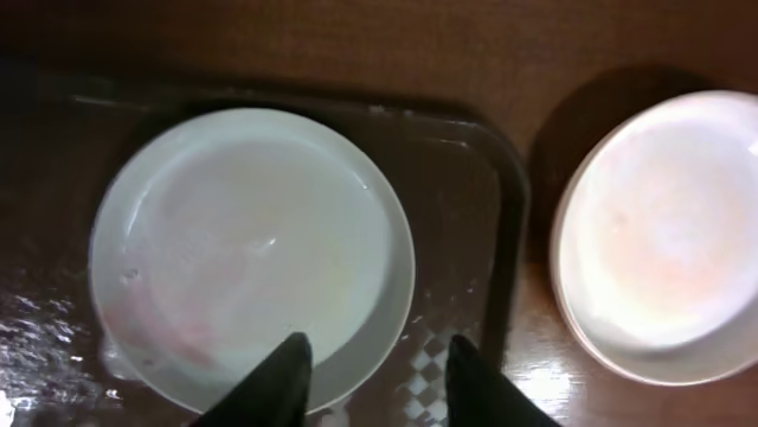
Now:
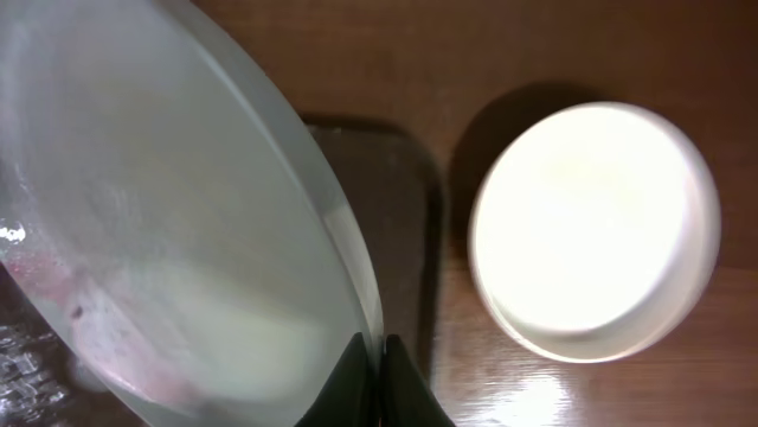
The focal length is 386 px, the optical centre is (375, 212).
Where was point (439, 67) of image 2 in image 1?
[526, 41]
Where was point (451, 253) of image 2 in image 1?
[527, 257]
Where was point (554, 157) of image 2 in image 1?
[650, 153]
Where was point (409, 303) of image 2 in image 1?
[474, 308]
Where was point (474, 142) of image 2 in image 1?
[558, 132]
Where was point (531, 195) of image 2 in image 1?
[619, 195]
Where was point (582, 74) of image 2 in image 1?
[687, 57]
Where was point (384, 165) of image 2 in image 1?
[456, 153]
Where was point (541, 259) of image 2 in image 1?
[624, 267]
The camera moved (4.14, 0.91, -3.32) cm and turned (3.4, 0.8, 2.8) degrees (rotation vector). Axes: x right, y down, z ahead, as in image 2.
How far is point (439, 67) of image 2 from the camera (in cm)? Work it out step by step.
In image 1: (526, 41)
Lens distortion: small
Without the rotation = (526, 41) rotated by (-3.4, -0.8, -2.8) degrees = (509, 62)
Parallax in x = 509 - 439 = 70 px
Pixels from centre = 509 - 375 = 134 px
Depth = (focal length * move right - pixels from centre * move ahead) / parallax = (386 * 4.14 - 134 * (-3.32)) / 70 = (1598.04 - (-444.88)) / 70 = 2042.92 / 70 = 29.2 cm
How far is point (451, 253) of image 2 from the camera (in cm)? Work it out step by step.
In image 1: (527, 257)
Lens distortion: small
Without the rotation = (527, 257) rotated by (-3.4, -0.8, -2.8) degrees = (525, 273)
Parallax in x = 525 - 451 = 74 px
Pixels from centre = 525 - 375 = 150 px
Depth = (focal length * move right - pixels from centre * move ahead) / parallax = (386 * 4.14 - 150 * (-3.32)) / 74 = (1598.04 - (-498)) / 74 = 2096.04 / 74 = 28.3 cm
